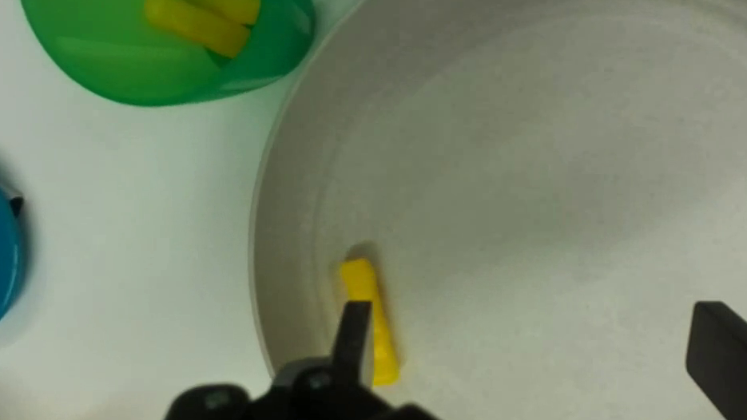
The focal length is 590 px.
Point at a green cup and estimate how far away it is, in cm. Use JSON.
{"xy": [144, 67], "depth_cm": 19.8}
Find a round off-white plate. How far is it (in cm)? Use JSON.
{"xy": [601, 137], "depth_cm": 22.2}
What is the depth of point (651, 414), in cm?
23.6
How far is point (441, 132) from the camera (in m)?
0.231
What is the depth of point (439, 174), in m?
0.234
